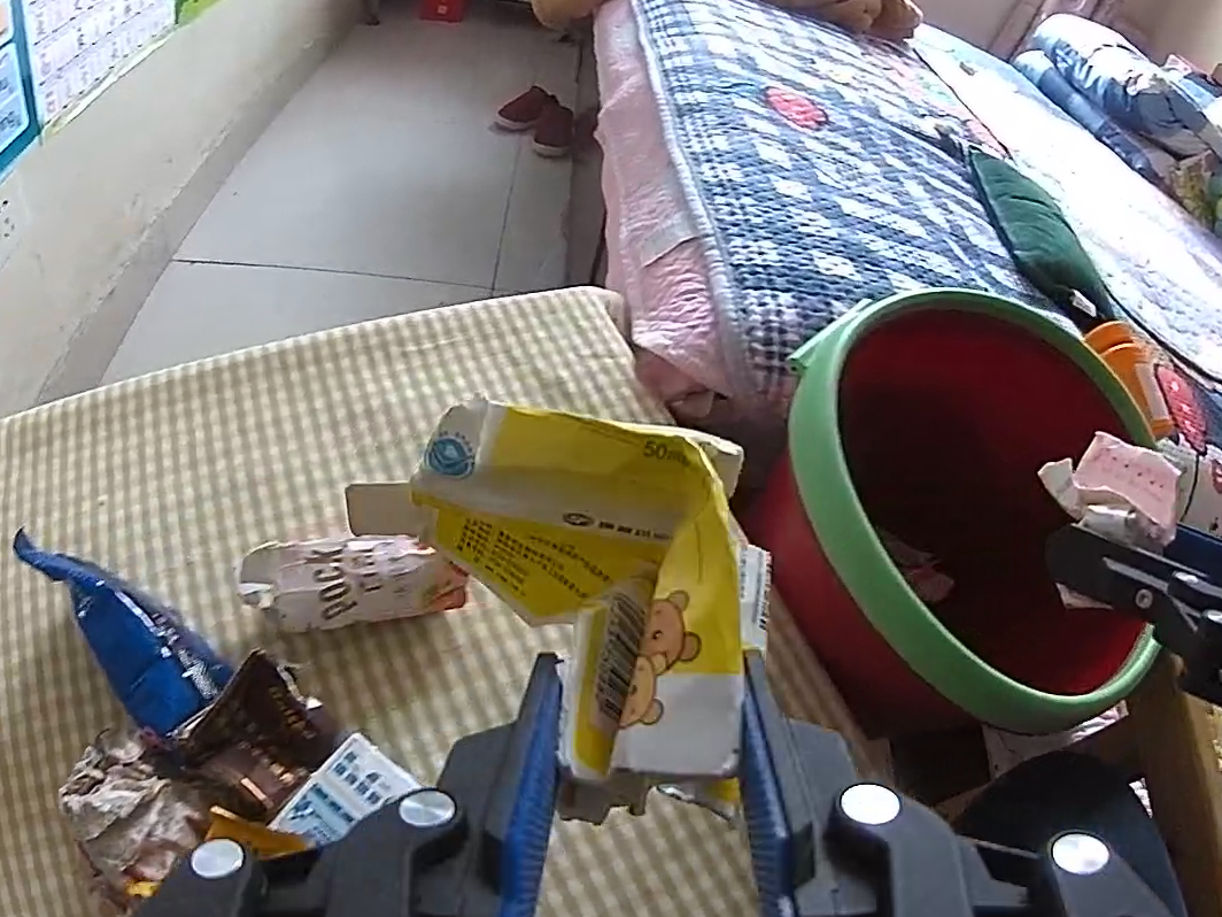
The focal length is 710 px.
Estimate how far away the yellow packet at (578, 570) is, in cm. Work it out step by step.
Actual size ~ 6.9 cm
Edge pixels: (578, 416), (578, 777)
Apparent size = 777 - 416 = 361 px
Depth = focal length * actual size / apparent size = 710 * 6.9 / 361 = 13.6 cm
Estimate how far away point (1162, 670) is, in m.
0.320
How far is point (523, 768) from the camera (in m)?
0.087
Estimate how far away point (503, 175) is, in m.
1.317
